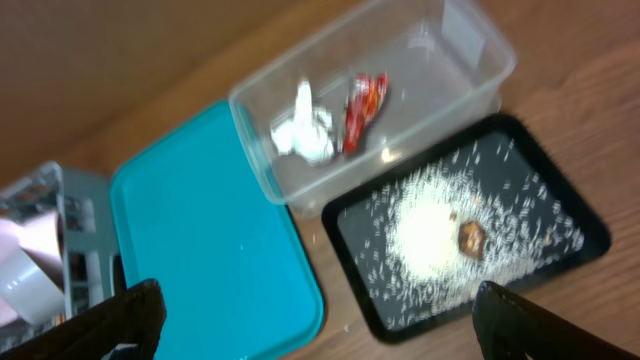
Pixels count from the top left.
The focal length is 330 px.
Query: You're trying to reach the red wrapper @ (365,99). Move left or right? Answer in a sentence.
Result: Relative to the end effector, the red wrapper @ (365,99) falls on the right.
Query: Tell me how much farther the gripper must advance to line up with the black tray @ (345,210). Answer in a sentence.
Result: Moving straight along its axis, the tool tip reaches the level of the black tray @ (345,210) after 32.3 centimeters.
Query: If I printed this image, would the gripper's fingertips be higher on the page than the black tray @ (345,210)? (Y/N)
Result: N.
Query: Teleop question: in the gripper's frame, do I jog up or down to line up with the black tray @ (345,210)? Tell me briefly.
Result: The gripper should go down.
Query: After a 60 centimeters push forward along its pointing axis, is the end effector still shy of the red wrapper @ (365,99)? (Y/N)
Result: N
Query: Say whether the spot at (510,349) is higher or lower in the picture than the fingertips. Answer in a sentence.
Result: In the picture, the spot at (510,349) appears lower than the fingertips.
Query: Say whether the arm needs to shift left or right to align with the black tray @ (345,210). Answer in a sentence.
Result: The side of the gripper that the black tray @ (345,210) is on is the right.
